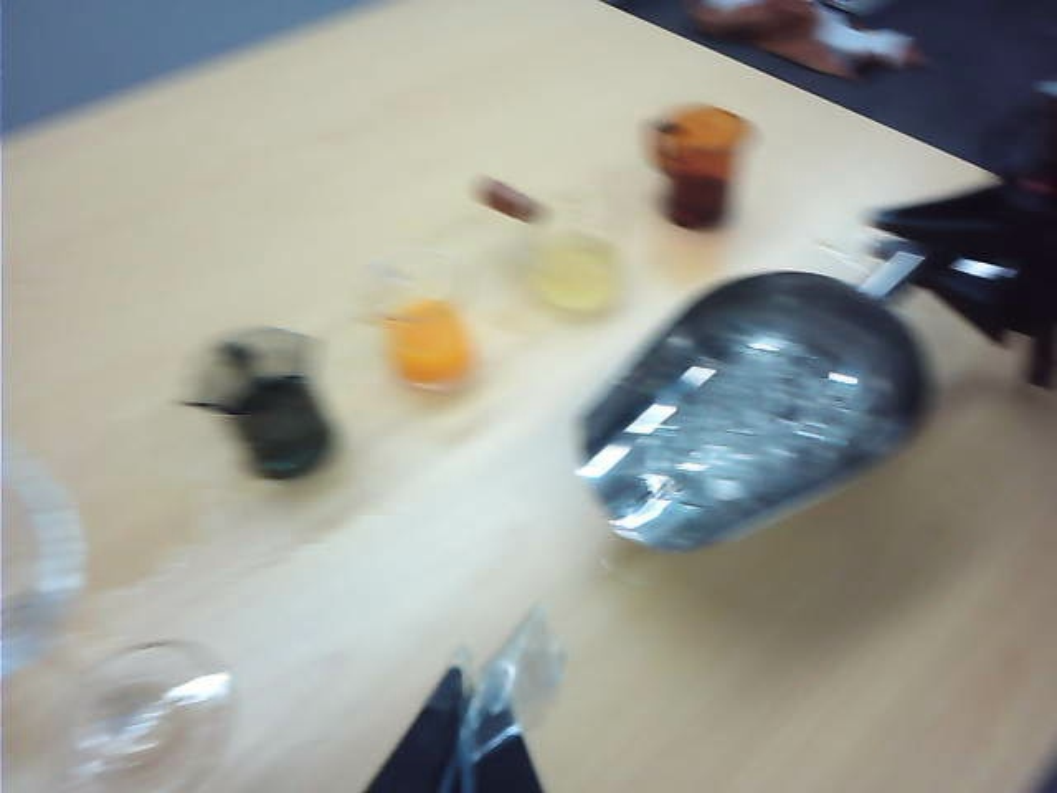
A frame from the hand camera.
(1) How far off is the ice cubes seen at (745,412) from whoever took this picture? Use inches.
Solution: Around 13.4 inches.
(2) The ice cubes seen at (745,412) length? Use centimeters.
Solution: About 12.9 centimeters, I think.
